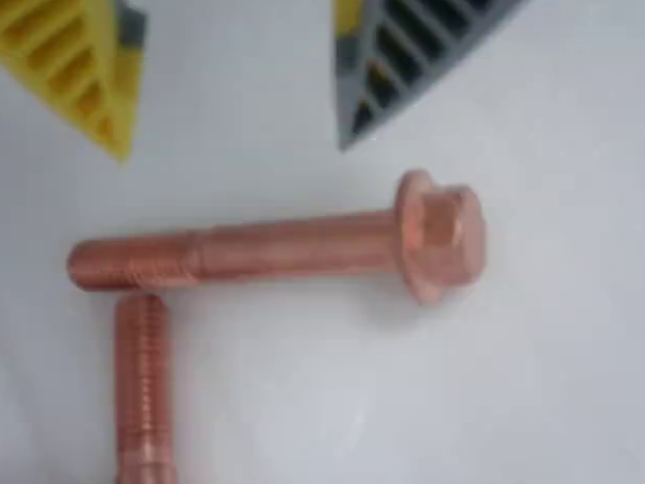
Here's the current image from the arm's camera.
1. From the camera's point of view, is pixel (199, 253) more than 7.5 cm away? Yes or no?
Yes.
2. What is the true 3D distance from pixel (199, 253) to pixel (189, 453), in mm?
The estimated distance from pixel (189, 453) to pixel (199, 253) is 81 mm.
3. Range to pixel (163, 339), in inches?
The depth of pixel (163, 339) is 6.6 in.
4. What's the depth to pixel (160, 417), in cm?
Pixel (160, 417) lies at roughly 16.9 cm from the camera.
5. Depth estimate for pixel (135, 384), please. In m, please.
The distance between the lens and pixel (135, 384) is 0.164 m.
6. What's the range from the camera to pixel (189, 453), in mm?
The depth of pixel (189, 453) is 180 mm.
